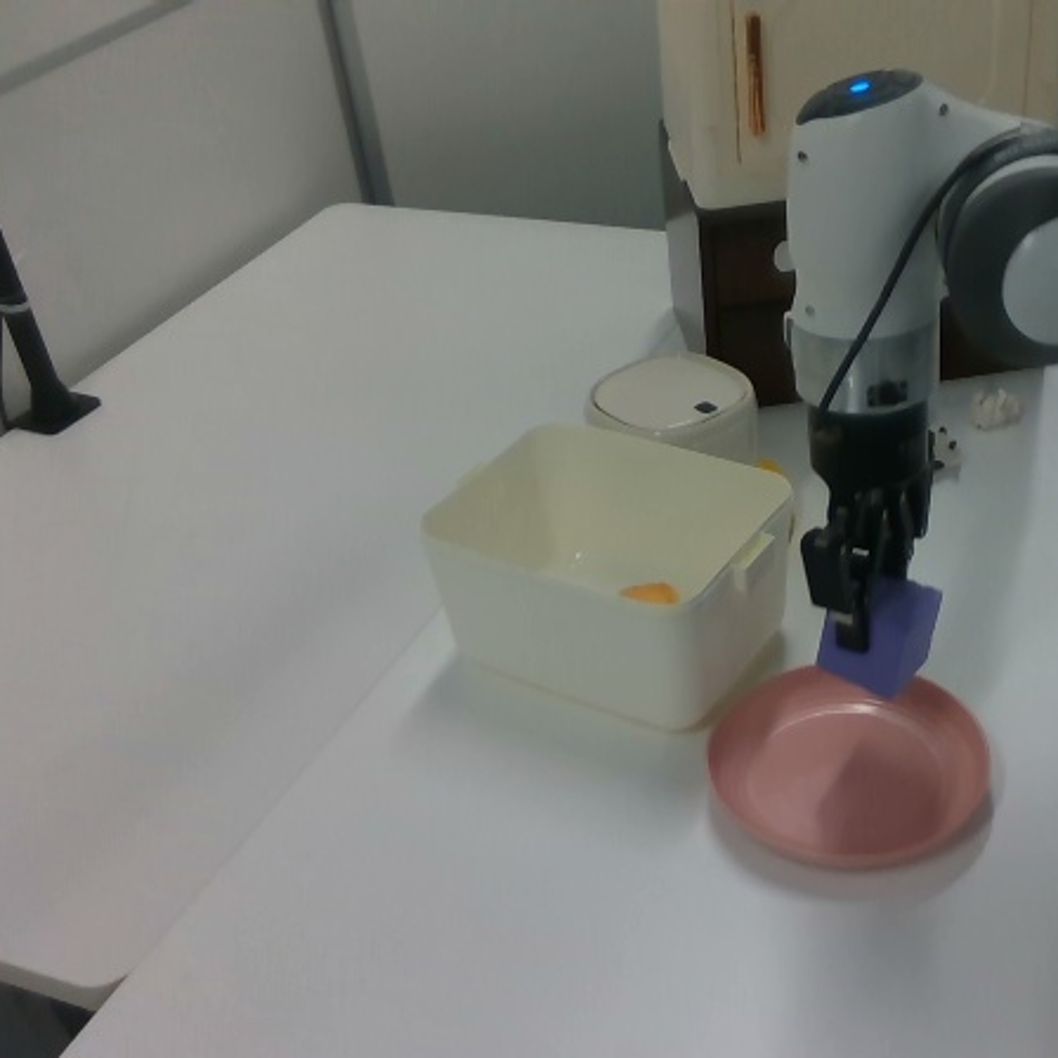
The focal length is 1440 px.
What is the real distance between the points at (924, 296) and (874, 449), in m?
0.10
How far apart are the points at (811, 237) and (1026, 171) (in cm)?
12.7
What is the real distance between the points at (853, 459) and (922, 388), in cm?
6.0
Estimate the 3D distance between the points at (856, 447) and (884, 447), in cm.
1.7
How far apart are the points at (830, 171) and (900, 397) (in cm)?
14.1
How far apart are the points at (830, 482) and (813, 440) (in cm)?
2.8
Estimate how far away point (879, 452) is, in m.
0.87
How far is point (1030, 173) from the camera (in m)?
0.73
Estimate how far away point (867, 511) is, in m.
0.90
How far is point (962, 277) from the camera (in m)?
0.74
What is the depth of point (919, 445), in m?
0.88
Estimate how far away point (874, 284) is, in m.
0.81
